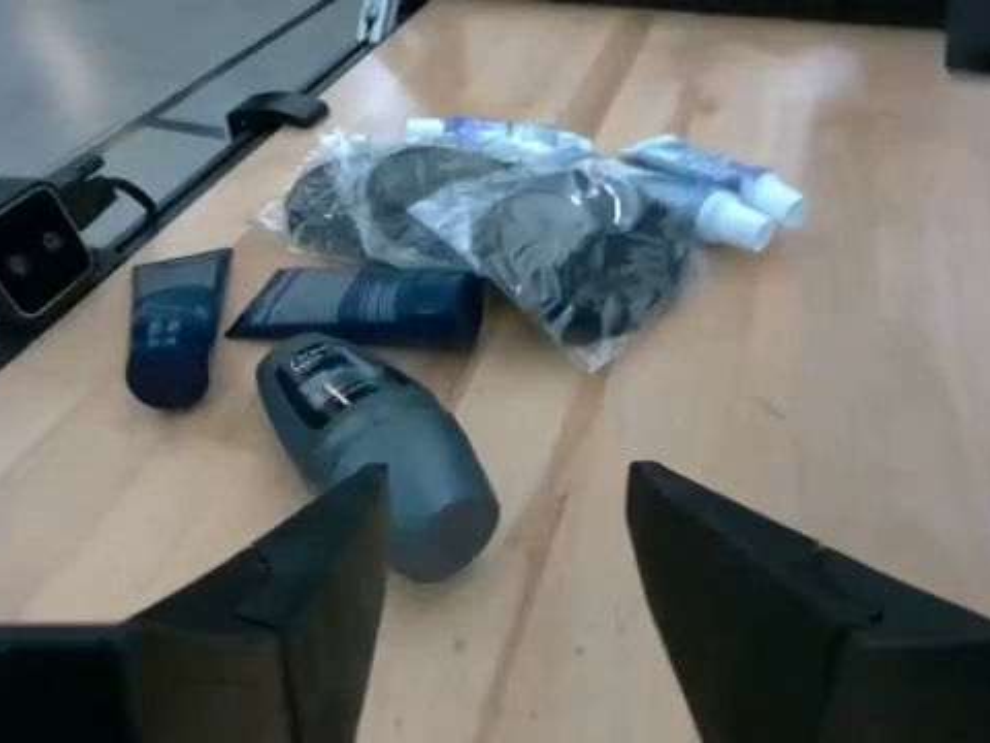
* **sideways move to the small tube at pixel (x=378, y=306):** 3.5 cm left
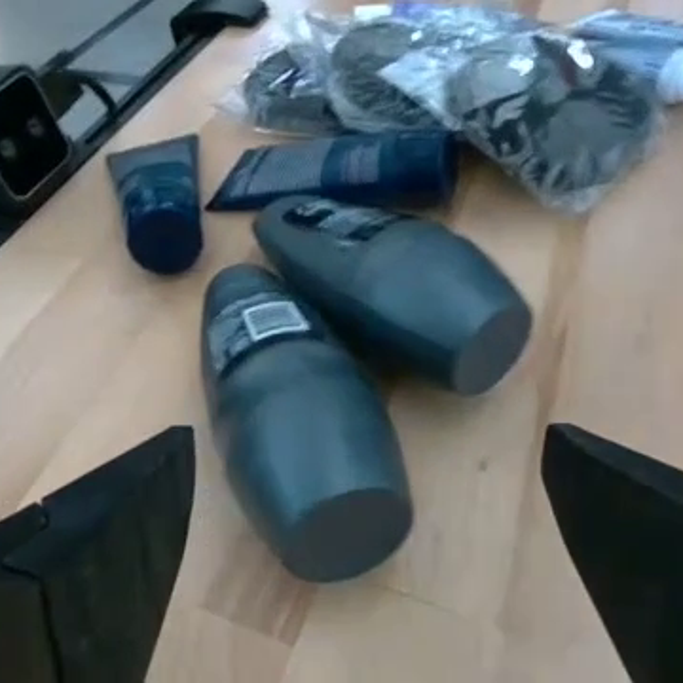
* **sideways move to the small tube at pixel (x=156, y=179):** 7.1 cm left
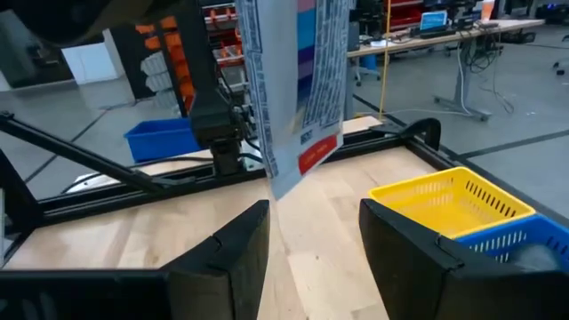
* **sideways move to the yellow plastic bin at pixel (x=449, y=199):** 22.9 cm right
